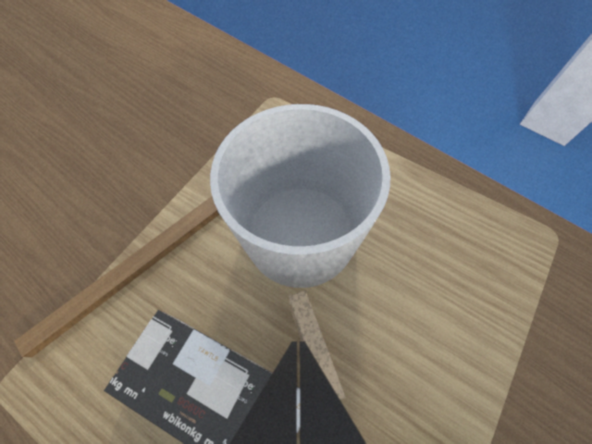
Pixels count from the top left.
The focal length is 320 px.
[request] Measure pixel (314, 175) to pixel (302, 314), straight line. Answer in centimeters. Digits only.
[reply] 13.2
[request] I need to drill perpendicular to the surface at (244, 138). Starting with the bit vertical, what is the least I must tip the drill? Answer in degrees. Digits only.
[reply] 87
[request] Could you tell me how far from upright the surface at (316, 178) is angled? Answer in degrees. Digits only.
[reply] 5
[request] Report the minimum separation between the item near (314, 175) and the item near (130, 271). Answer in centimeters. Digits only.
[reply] 2.7
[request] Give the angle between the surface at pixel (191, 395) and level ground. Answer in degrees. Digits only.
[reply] 0
